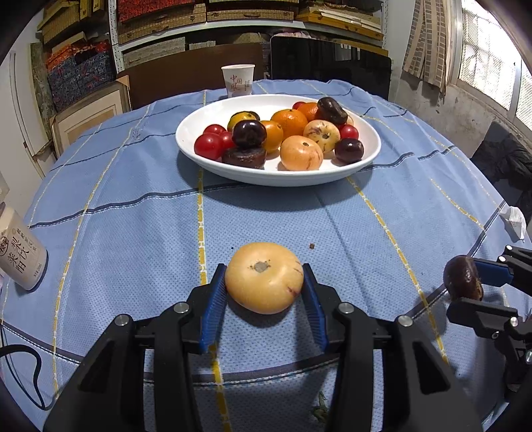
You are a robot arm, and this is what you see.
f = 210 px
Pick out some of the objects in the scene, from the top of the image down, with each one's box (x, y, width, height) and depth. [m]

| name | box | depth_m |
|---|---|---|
| white paper cup | [221, 64, 34, 34] | 0.350 |
| white oval plate | [176, 94, 205, 93] | 0.150 |
| orange tangerine | [271, 109, 37, 30] | 0.215 |
| red cherry tomato | [203, 124, 23, 11] | 0.214 |
| red cherry tomato | [339, 124, 20, 16] | 0.223 |
| red cherry tomato | [219, 131, 16, 20] | 0.193 |
| red cherry tomato | [194, 133, 30, 27] | 0.173 |

